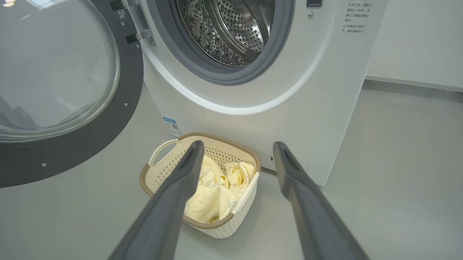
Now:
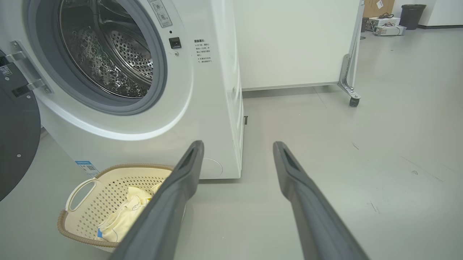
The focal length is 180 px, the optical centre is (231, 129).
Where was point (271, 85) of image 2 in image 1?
[384, 77]
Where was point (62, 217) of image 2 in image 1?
[145, 170]
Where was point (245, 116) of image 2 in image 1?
hidden
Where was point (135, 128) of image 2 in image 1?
[224, 100]
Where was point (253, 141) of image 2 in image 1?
[345, 142]
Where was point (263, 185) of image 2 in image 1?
[353, 203]
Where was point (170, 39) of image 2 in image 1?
out of view
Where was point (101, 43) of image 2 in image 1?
[204, 0]
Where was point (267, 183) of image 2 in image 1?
[358, 203]
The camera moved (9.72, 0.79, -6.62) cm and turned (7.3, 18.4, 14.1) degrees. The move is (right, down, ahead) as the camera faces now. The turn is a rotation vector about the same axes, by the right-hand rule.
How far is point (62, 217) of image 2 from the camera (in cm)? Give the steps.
In image 1: (145, 170)
Lens distortion: too large to triangulate
Estimated depth: about 40.2 cm
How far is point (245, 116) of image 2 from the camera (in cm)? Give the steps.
In image 1: hidden, so can't triangulate
Estimated depth: about 92.4 cm
